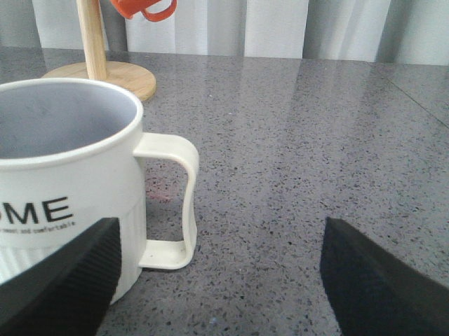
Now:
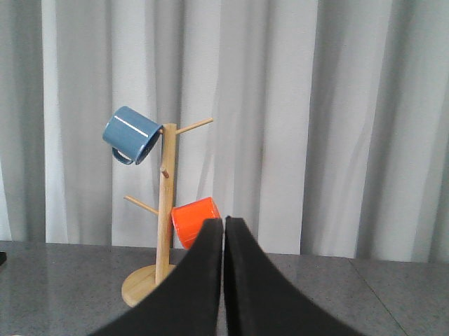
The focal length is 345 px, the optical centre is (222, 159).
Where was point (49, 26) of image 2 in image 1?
out of view
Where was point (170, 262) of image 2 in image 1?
[120, 64]
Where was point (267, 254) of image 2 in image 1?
[257, 58]
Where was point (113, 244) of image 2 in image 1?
[42, 46]
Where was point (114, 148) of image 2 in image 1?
out of view
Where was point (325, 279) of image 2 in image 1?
[336, 80]
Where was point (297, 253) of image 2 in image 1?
[299, 57]
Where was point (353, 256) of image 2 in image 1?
[373, 60]
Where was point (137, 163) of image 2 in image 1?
out of view
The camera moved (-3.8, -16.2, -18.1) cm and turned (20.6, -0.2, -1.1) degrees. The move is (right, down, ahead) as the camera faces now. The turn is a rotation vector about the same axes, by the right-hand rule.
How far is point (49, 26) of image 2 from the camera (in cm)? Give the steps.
Same point in image 1: out of view, so can't triangulate
Depth ~ 63.7 cm
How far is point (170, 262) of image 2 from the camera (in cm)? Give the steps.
Same point in image 1: (120, 64)
Lens distortion: small
Without the rotation = (120, 64) rotated by (-20.6, 0.2, 1.1) degrees = (125, 189)
Parallax in y = 189 - 262 = -73 px
Pixels from centre = 189 - 159 = 30 px
Depth = (focal length * move down - pixels from centre * move ahead) / parallax = (345 * (-16.2) - 30 * (-18.1)) / (-73) = (-5589 - (-543)) / (-73) = -5046 / (-73) = 69.1 cm
